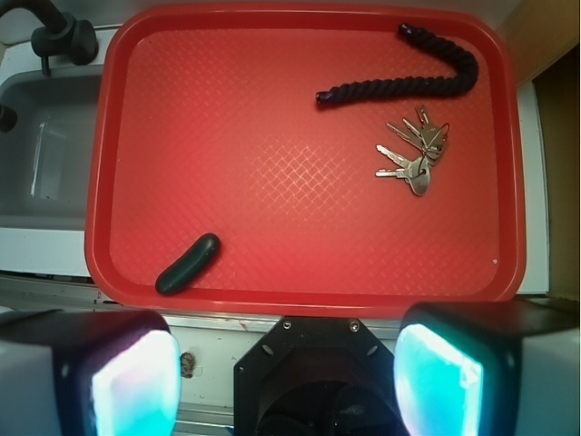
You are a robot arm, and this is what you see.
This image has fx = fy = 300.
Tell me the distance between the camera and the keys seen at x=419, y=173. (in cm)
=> 28.9
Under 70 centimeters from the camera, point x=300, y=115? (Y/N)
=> Y
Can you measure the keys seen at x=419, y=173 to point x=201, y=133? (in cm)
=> 22.0
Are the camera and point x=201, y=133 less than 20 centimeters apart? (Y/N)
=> N
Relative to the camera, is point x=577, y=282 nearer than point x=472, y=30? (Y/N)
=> Y
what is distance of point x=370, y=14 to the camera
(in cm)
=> 29.4
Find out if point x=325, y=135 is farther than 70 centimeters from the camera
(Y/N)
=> N
